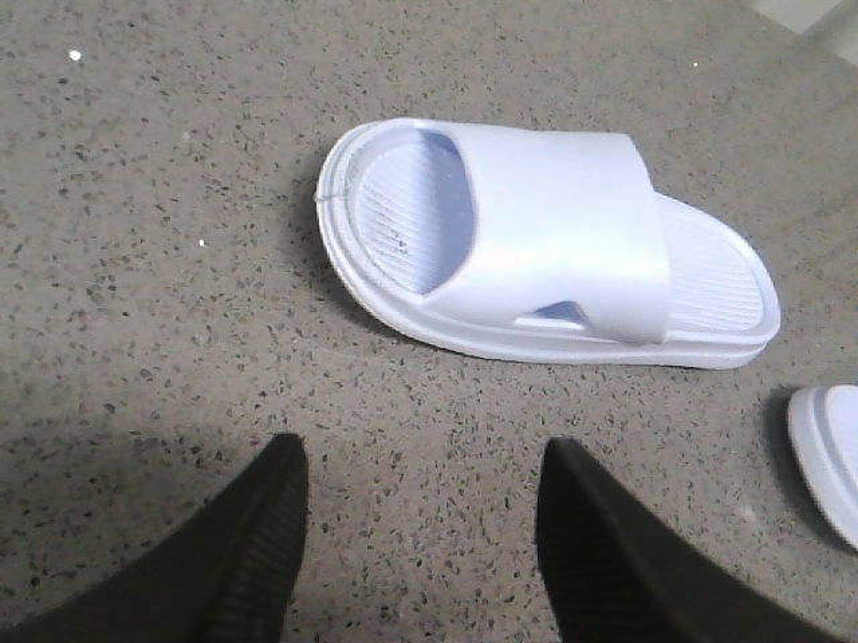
Do you know how far the fingertips are from the slipper at (492, 241)?
A) 7.6 centimeters
B) 11.9 centimeters
C) 4.9 centimeters
B

